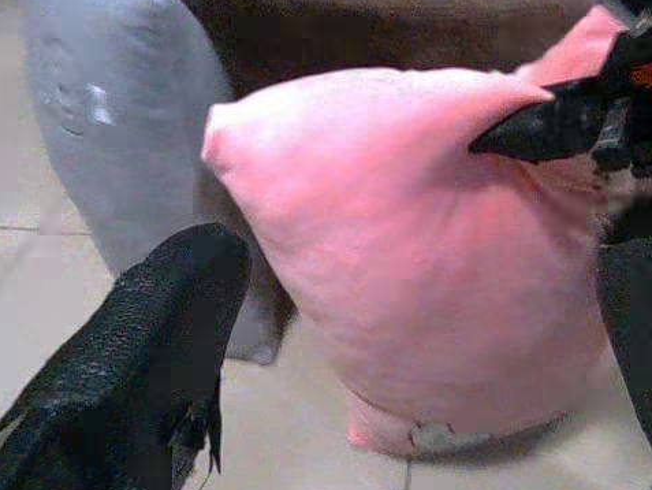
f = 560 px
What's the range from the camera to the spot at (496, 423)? 0.468 metres
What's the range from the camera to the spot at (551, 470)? 0.504 metres
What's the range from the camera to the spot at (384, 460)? 0.536 metres
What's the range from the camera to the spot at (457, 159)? 0.301 metres
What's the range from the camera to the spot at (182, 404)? 0.075 metres
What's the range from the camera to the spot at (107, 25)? 0.392 metres
